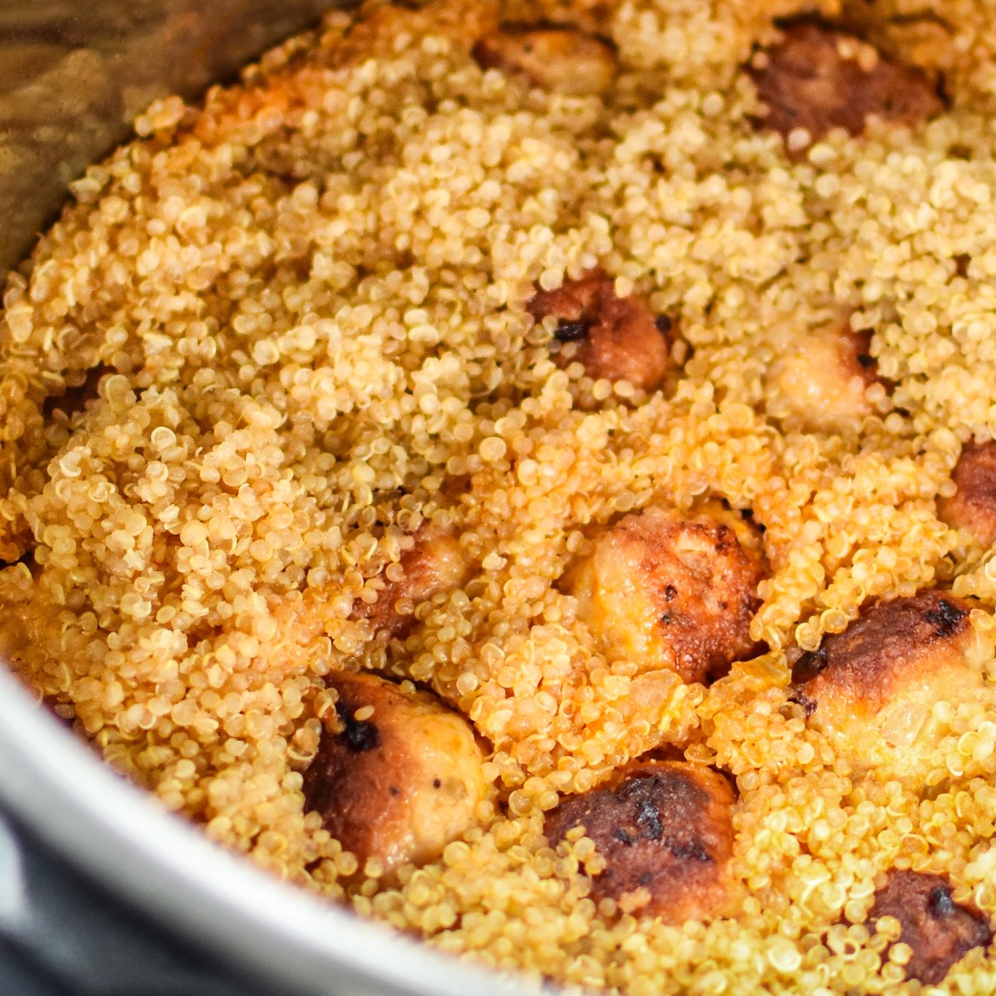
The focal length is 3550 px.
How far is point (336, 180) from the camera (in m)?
0.490
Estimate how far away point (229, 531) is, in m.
0.454
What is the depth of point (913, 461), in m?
0.470
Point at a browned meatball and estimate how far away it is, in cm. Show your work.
Location: (395, 774)
Endpoints: (360, 674), (424, 860)
Apparent span = sqrt((424 - 360)**2 + (860 - 674)**2) = 197 px
Physical span ~ 2.4 cm
Distance = focal length * physical span / apparent span = 3550 * 2.4 / 197 = 43.2 cm
